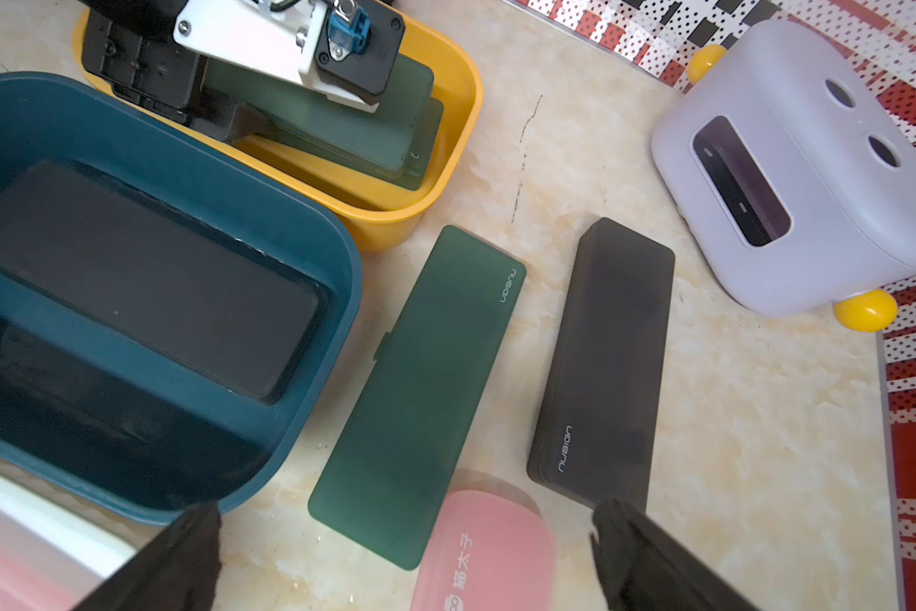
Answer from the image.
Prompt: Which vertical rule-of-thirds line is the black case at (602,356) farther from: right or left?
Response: left

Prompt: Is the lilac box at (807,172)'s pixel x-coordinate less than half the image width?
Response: no

